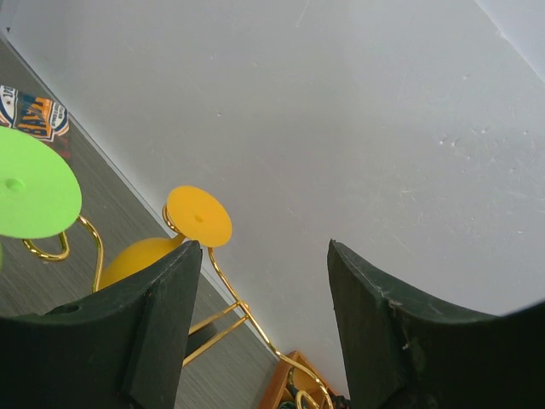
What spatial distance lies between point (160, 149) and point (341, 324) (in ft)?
1.862

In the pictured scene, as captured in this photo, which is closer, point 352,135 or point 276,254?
point 352,135

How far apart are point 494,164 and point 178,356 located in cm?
46.7

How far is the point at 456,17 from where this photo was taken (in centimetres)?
39.9

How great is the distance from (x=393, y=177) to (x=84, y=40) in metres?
0.595

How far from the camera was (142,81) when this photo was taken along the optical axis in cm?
59.0

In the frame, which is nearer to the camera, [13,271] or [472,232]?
[13,271]

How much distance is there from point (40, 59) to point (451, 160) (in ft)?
2.527

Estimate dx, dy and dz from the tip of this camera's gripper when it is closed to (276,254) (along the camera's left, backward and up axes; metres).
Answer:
(-0.017, -0.449, -0.064)

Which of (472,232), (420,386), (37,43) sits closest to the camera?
(420,386)

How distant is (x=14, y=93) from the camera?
565 millimetres

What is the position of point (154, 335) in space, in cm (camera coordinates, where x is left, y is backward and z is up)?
(3.1, -9.0, -3.4)

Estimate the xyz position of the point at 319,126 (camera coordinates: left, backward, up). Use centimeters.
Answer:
(-7.8, -50.1, 12.2)

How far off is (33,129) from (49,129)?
0.97 inches

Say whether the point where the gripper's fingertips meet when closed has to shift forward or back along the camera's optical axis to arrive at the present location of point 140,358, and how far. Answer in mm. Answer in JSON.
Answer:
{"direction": "back", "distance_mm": 68}

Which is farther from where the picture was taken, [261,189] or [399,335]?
[261,189]

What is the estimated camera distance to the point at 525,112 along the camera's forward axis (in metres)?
0.402

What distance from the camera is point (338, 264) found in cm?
12.8

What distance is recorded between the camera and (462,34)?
40.2 centimetres

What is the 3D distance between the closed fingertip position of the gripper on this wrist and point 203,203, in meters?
0.216

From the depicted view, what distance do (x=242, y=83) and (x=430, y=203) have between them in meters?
0.335

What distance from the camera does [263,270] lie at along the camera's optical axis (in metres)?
0.620

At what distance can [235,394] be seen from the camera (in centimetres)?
53.4

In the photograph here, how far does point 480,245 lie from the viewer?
46.7 centimetres

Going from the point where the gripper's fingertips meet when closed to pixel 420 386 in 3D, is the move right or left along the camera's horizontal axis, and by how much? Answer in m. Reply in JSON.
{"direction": "right", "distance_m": 0.032}

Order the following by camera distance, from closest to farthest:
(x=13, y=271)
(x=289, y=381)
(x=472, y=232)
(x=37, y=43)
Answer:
(x=13, y=271)
(x=472, y=232)
(x=289, y=381)
(x=37, y=43)

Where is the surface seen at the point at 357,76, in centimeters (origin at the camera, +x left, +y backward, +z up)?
(-12.4, -46.0, 18.3)
